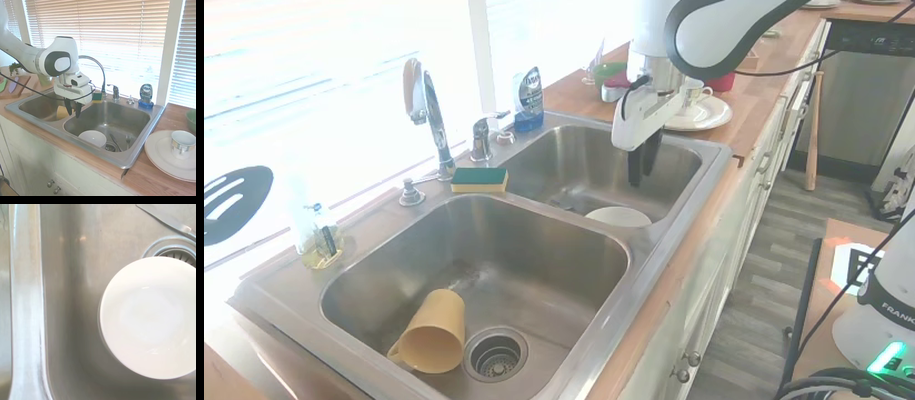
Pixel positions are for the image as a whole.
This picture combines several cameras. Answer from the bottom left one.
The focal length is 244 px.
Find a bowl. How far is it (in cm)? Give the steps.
Location: (160, 318)
Edge pixels: (160, 256), (160, 378)
Apparent span = 378 − 256 = 122 px
Real span ≈ 15.8 cm
Distance from the camera = focal length × real span ÷ apparent span = 244 × 15.8 ÷ 122 = 31.6 cm
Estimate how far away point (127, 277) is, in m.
0.330
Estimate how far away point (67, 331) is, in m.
0.346
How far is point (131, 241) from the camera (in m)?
0.435
